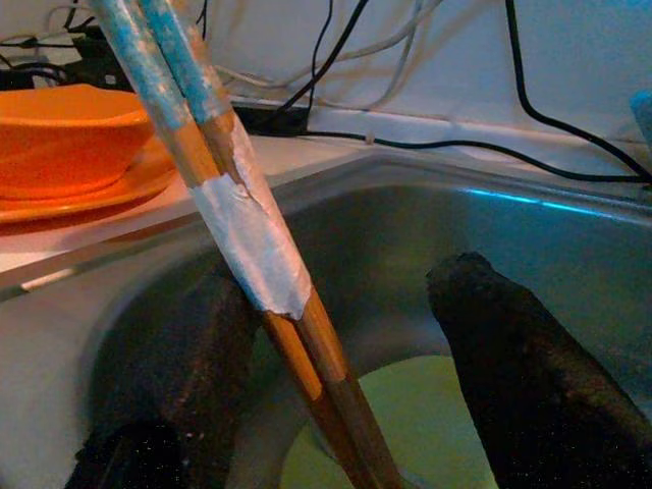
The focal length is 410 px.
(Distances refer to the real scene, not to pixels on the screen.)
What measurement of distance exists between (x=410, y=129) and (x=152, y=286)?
36.3 centimetres

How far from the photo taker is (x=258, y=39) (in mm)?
556

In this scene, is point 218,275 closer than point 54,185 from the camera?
Yes

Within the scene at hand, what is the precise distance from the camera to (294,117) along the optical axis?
20.63 inches

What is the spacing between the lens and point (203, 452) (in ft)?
0.201

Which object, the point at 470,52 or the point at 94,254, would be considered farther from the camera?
the point at 470,52

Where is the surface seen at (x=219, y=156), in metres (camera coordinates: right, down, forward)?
(-0.019, -0.015, 0.073)

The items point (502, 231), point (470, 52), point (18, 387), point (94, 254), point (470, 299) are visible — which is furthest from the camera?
point (470, 52)

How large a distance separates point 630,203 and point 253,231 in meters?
0.354

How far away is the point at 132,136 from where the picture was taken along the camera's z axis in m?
0.270

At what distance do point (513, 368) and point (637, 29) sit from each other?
40.7 centimetres

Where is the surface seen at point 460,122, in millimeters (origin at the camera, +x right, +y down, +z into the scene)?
(150, -131, 449)

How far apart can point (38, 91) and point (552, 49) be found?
46.9cm

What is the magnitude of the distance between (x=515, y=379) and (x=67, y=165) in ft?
0.917

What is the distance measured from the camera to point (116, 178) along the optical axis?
30.6cm

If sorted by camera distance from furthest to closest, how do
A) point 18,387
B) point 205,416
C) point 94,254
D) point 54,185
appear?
point 54,185, point 94,254, point 18,387, point 205,416

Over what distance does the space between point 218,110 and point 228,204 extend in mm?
17

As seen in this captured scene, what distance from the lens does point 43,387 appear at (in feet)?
0.428

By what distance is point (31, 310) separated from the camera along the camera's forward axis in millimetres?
168

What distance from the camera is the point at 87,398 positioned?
13.5 centimetres

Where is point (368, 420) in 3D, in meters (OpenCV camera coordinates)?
(0.011, 0.044, 0.100)

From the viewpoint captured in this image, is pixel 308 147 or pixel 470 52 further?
pixel 308 147

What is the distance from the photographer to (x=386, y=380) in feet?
1.177
